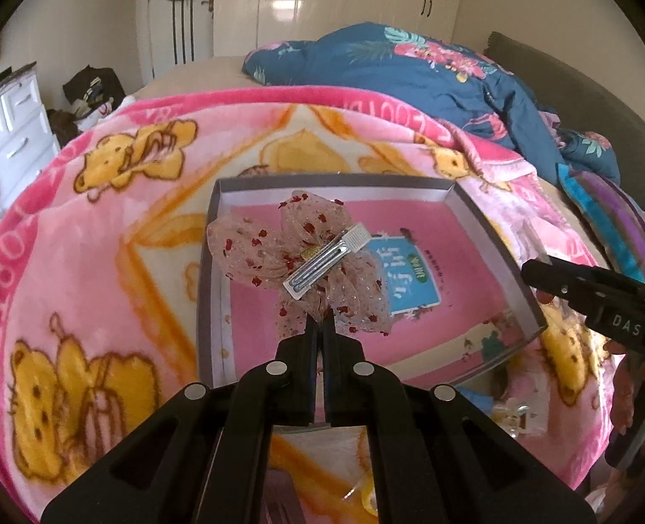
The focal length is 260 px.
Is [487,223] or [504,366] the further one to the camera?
[487,223]

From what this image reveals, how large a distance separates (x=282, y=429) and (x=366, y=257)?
4.72 inches

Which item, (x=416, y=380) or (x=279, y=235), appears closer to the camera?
(x=279, y=235)

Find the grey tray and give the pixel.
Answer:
[212,223]

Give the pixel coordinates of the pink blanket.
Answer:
(109, 248)

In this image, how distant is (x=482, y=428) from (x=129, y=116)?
598 millimetres

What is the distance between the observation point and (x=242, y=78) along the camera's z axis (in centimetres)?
68.7

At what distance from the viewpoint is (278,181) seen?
0.262 metres

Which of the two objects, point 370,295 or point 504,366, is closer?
point 370,295

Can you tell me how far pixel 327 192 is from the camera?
11.20 inches

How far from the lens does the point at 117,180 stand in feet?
0.841

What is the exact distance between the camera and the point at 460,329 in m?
0.214

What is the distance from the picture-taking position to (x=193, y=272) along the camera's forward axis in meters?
0.211

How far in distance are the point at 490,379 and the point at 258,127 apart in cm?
47.1

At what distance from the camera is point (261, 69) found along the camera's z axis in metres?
0.582

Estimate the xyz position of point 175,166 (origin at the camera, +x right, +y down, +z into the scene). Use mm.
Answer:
(-203, -131, 300)

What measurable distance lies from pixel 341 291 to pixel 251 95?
0.483 metres

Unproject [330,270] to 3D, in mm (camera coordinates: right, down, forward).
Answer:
(4, 4, 121)

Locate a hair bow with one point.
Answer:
(302, 261)

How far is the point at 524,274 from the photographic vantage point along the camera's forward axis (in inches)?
5.58
